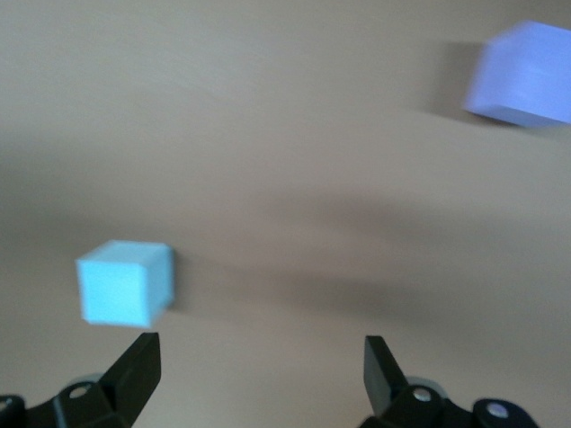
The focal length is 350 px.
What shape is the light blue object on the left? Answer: It is shaped like a cube.
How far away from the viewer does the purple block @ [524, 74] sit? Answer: Depth: 256 mm.
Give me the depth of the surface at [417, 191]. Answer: Looks like 338 mm.
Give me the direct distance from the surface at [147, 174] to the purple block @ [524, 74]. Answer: Approximately 338 mm.
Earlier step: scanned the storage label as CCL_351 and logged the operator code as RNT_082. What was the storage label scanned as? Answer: CCL_351
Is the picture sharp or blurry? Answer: Somewhat blurry
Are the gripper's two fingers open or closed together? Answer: Open, with a gap between them
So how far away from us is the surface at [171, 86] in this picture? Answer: Around 331 mm.
